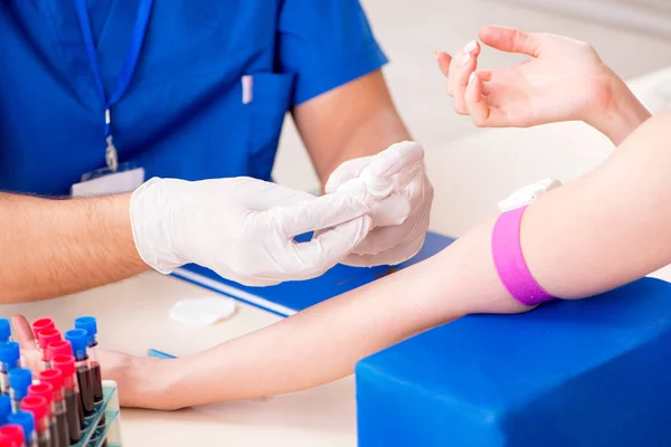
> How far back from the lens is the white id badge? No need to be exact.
1.3 m.
